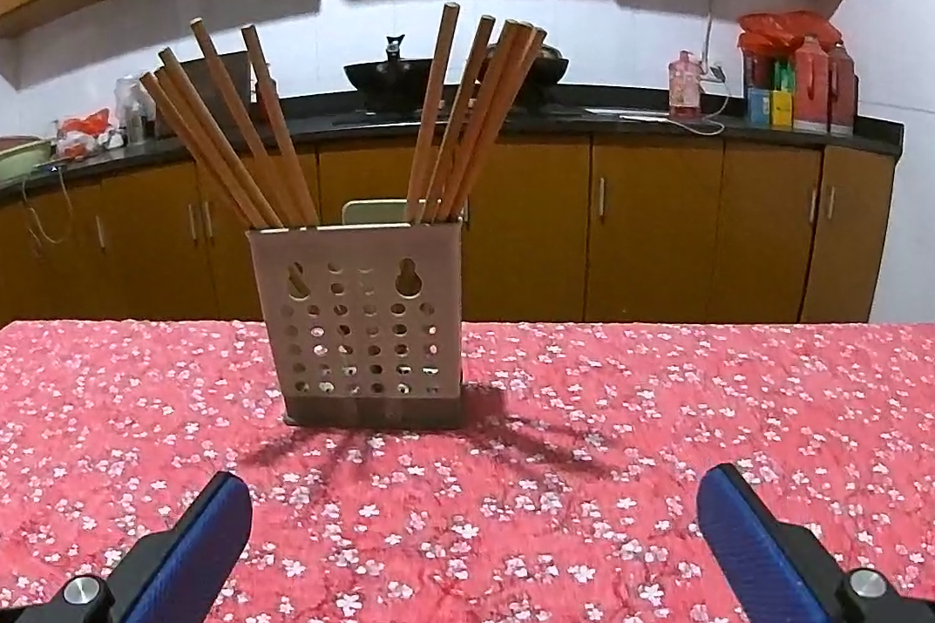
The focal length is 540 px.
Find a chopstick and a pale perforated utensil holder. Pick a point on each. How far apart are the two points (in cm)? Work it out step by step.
Chopstick: at (300, 199), depth ~ 29.9 cm
Pale perforated utensil holder: at (362, 305), depth ~ 32.1 cm
Gap in the image plane ~ 7.1 cm
Depth gap = 32.1 - 29.9 = 2.2 cm
Straight-line distance = sqrt(gap in the image plane**2 + depth gap**2) = sqrt(7.1**2 + 2.2**2) = 7.4 cm
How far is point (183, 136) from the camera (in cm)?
25.4
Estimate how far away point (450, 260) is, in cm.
30.9
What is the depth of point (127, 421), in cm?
35.0
